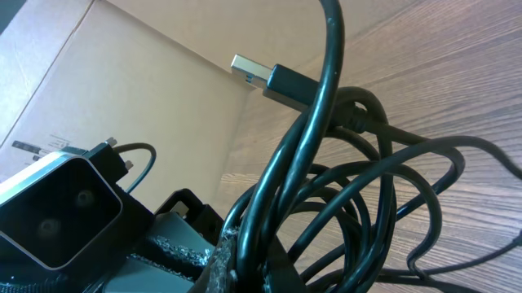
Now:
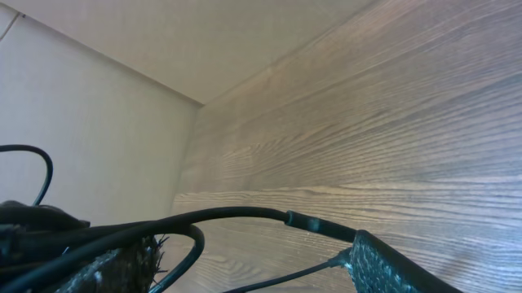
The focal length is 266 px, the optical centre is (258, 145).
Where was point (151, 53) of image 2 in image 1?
[209, 34]
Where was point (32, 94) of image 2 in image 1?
[103, 71]
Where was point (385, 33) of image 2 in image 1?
[471, 15]
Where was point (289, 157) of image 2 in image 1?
[344, 147]
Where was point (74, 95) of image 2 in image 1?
[138, 74]
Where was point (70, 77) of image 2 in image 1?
[135, 57]
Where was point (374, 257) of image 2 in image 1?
on the gripper
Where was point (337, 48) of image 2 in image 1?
[408, 32]
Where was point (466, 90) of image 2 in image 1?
out of view
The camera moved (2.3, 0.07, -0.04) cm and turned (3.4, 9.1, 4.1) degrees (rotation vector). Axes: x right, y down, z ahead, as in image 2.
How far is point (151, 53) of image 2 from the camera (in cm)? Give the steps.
Match in image 1: (209, 34)
Lens distortion: small
With the camera's turn undone = (209, 34) rotated by (-3.4, -9.1, -4.1) degrees = (158, 53)
Disparity in x = 158 − 151 = 7 px, too small to triangulate
Depth ≈ 85.2 cm
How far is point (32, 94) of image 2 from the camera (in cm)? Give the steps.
Match in image 1: (103, 71)
Lens distortion: small
With the camera's turn undone = (103, 71) rotated by (-3.4, -9.1, -4.1) degrees = (38, 94)
Disparity in x = 38 − 32 = 6 px, too small to triangulate
Depth ≈ 84.3 cm
